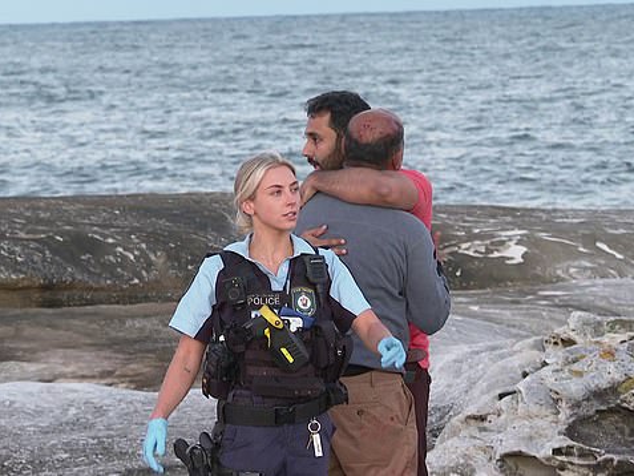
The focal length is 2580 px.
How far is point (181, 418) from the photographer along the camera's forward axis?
44.9ft

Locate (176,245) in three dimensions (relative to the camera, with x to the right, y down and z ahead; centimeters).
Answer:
(-122, 6, 2230)

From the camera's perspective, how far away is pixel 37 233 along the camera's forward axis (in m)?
22.0

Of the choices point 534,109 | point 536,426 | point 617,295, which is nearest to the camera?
point 536,426

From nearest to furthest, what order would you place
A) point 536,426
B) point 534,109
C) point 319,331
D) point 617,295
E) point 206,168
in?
point 319,331 < point 536,426 < point 617,295 < point 206,168 < point 534,109

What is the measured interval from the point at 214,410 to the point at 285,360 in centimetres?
646

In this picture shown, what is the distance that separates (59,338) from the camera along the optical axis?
57.3 feet

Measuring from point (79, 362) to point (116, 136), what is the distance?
48255mm

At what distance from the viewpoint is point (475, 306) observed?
19572mm

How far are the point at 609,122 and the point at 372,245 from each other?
56.5 m

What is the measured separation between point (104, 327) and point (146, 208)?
652 cm

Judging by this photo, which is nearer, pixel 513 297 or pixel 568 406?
pixel 568 406

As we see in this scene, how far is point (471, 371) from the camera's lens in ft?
47.8

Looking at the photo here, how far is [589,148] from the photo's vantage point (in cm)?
5578

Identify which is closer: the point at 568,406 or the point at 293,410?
the point at 293,410

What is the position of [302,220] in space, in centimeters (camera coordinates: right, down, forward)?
(-5, -6, 872)

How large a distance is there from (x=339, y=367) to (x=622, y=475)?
3.01m

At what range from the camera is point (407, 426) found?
8.51 m

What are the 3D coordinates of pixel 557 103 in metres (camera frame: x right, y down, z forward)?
(7.14, -4.00, 76.67)

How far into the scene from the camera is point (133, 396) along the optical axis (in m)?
14.5

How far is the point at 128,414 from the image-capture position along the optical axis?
1374 cm

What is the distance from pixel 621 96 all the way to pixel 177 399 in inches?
2810
